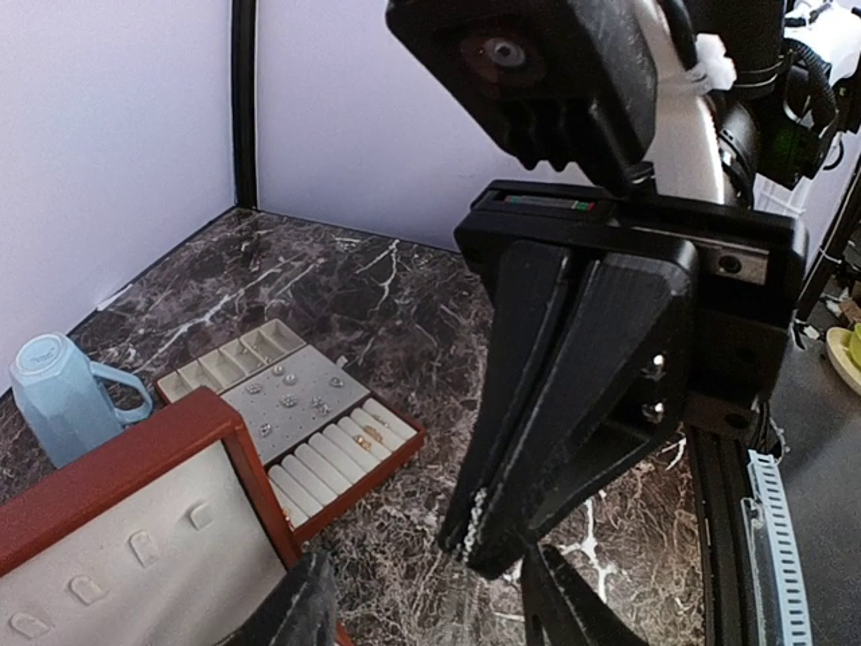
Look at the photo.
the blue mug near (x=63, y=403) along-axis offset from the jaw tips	16 cm
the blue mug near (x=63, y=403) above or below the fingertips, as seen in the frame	Above
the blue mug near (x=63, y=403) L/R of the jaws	Left
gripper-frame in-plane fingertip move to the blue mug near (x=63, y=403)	27 cm left and 8 cm down
